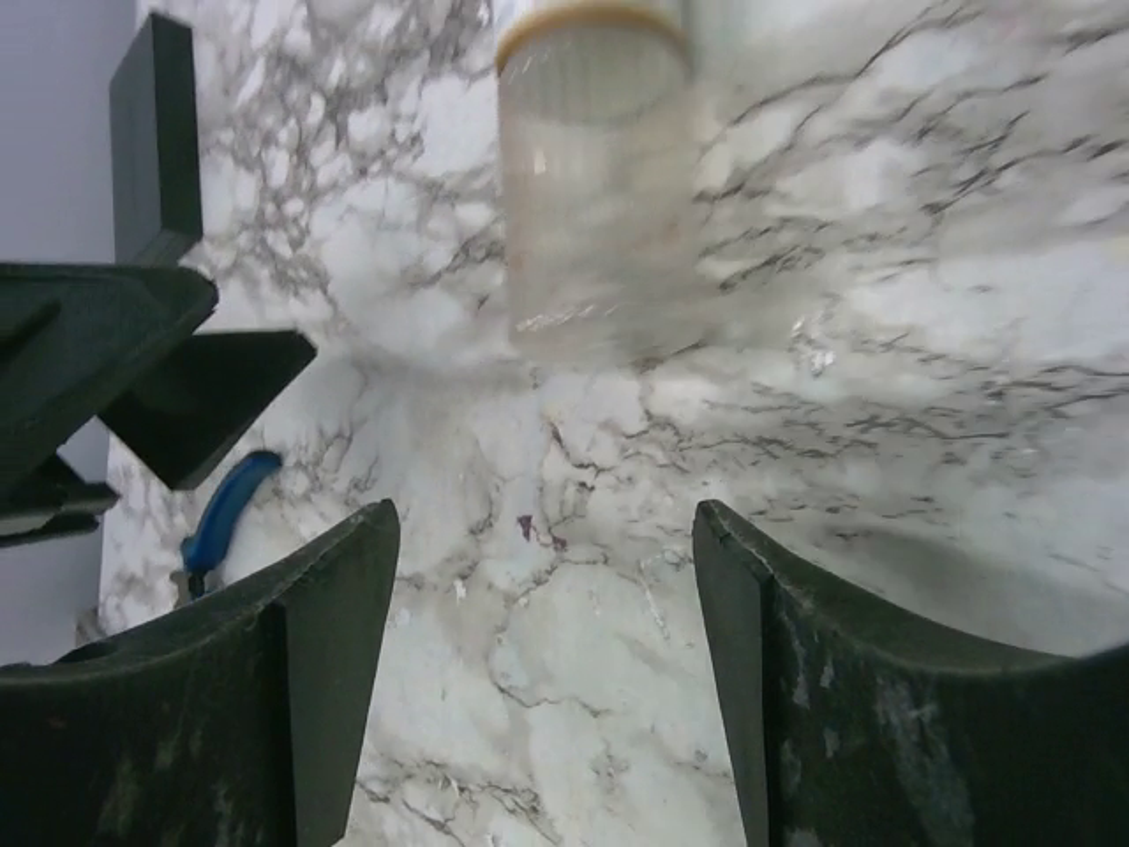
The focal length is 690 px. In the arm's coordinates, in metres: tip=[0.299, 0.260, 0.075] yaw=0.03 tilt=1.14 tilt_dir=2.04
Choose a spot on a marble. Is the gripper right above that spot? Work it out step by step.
Marble: at (907, 397)
Spot straight below the gripper: (705, 511)
Gap right in the picture ~ 0.056 m
Gap up in the picture ~ 0.026 m
Picture right, in the arm's axes = (cos(yaw), sin(yaw)) = (cos(0.03), sin(0.03)) = (1.000, 0.030)
Picture up, in the arm's axes = (-sin(yaw), cos(yaw)) = (-0.030, 1.000)
Move = gap right * picture right + gap up * picture up = 0.056 * (1.000, 0.030) + 0.026 * (-0.030, 1.000) = (0.055, 0.028) m
New position = tip + move = (0.299, 0.260) + (0.055, 0.028) = (0.354, 0.288) m
Length of the move = sqrt(0.055**2 + 0.028**2) = 0.062 m
Lined up (within 0.02 m)? 0.062 >= 0.02, so no
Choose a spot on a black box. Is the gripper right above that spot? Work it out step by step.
Black box: at (154, 149)
Spot straight below the gripper: (705, 511)
Gap right in the picture ~ -0.383 m
Gap up in the picture ~ 0.235 m
Picture right, in the arm's axes = (cos(yaw), sin(yaw)) = (cos(0.03), sin(0.03)) = (1.000, 0.030)
Picture up, in the arm's axes = (-sin(yaw), cos(yaw)) = (-0.030, 1.000)
Move = gap right * picture right + gap up * picture up = -0.383 * (1.000, 0.030) + 0.235 * (-0.030, 1.000) = (-0.390, 0.224) m
New position = tip + move = (0.299, 0.260) + (-0.390, 0.224) = (-0.091, 0.484) m
Length of the move = sqrt((-0.390)**2 + 0.224**2) = 0.450 m
Lined up (within 0.02 m)? 0.450 >= 0.02, so no
